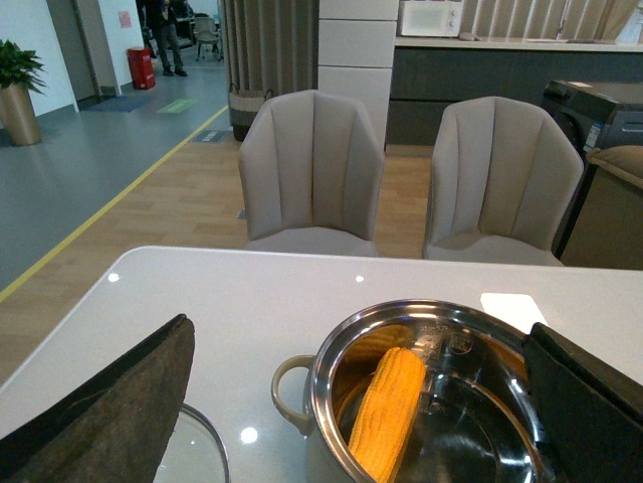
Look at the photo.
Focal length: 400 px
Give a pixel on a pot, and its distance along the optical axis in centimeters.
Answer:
[427, 333], 44 centimeters
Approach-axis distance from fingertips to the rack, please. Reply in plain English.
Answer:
There isn't a rack in this view.
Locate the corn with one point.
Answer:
[386, 414]
